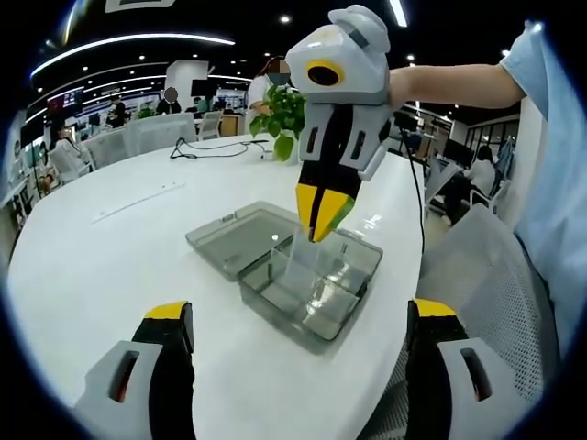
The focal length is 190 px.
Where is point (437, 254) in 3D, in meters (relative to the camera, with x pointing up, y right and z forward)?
(-0.067, 0.263, 0.295)

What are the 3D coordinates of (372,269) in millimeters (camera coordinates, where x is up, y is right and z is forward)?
(-62, 93, 223)

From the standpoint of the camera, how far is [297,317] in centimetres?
19.8

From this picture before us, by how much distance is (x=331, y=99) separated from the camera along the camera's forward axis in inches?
5.60

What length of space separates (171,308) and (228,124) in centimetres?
466.8

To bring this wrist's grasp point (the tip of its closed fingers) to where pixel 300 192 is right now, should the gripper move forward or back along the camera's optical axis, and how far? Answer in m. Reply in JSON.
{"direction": "forward", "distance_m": 0.052}

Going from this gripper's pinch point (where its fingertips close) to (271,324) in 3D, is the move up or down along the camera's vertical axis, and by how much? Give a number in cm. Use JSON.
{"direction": "down", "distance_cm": 5.6}

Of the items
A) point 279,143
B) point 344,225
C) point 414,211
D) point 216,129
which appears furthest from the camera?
point 216,129

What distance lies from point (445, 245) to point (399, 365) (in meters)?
0.240

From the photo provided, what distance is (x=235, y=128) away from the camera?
4.002 meters

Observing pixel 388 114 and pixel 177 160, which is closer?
pixel 388 114

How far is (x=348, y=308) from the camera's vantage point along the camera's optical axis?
0.174m

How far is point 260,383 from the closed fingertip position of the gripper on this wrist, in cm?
10.1

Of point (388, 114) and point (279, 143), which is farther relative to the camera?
point (279, 143)

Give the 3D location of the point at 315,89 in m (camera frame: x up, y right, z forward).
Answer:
(0.105, 0.014, 0.132)

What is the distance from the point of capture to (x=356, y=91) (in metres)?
0.118

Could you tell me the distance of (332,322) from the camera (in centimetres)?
19.7

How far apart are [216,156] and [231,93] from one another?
15.989 ft

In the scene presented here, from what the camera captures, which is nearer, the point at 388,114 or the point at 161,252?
the point at 388,114

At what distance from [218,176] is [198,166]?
143mm

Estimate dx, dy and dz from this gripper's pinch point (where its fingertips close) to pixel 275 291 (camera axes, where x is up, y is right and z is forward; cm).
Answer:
(-3.2, -3.1, 11.0)

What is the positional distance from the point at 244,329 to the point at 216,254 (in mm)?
100

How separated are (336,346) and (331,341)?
0.170ft

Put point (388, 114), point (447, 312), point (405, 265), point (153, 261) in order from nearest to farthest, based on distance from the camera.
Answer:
point (447, 312) < point (388, 114) < point (153, 261) < point (405, 265)

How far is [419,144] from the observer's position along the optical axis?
387.6 cm

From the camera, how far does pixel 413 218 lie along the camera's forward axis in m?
0.462

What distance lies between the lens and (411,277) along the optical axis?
0.272 metres
